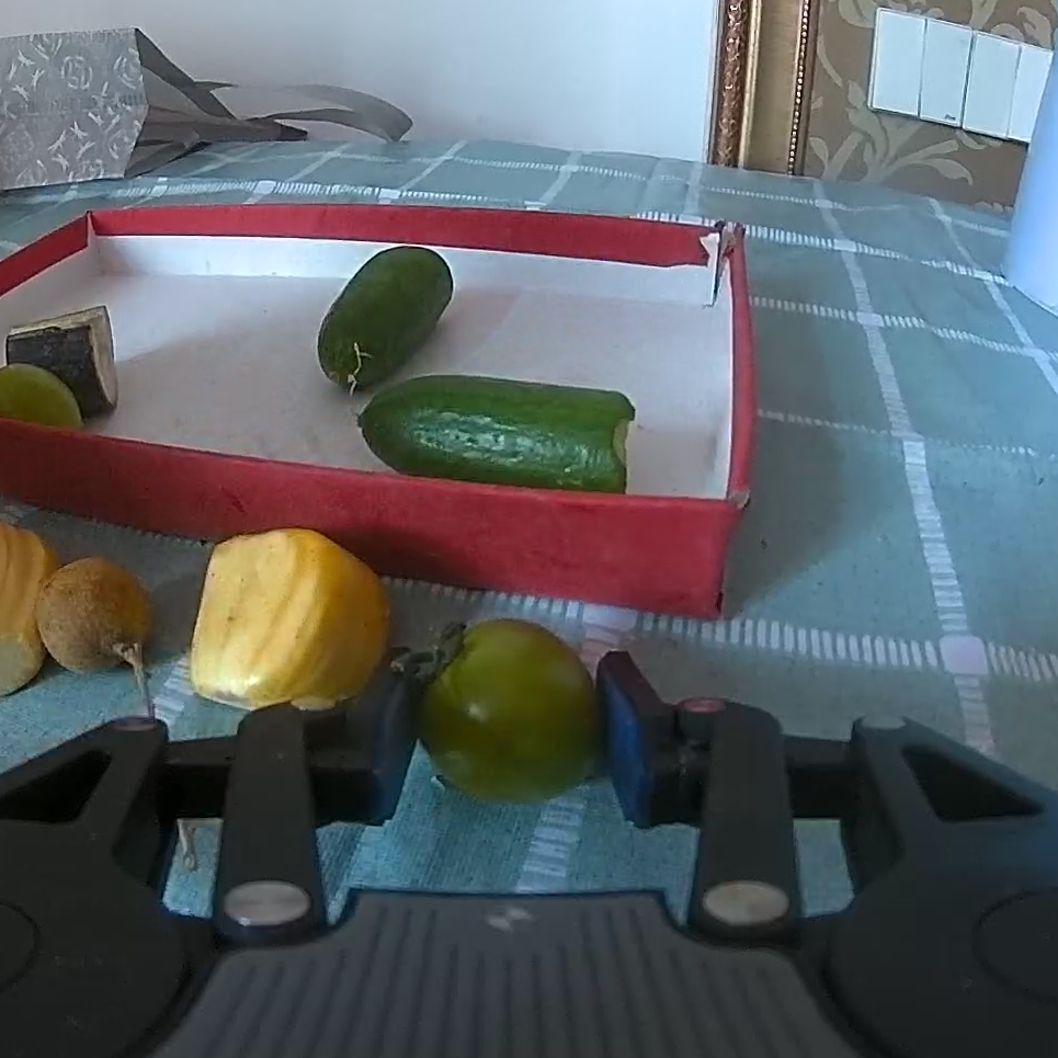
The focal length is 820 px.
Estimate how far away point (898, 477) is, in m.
0.241
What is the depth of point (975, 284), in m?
0.397
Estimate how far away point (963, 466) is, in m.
0.246
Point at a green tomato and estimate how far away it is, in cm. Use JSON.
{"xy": [509, 717], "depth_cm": 12.1}
